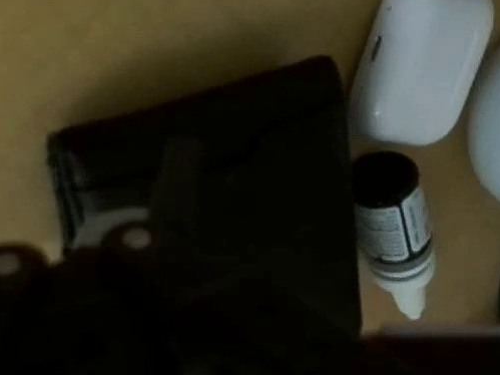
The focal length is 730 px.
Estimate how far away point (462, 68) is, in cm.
25.6
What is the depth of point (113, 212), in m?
0.194
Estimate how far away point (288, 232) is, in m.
0.225
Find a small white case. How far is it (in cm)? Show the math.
Location: (431, 31)
Opposite edges: (367, 40), (472, 77)
Span in pixels = √((472 − 367)² + (77 − 40)²) = 111 px
Real span ≈ 4.0 cm
Depth = focal length × real span ÷ span in pixels = 730 × 4.0 ÷ 111 = 26.3 cm
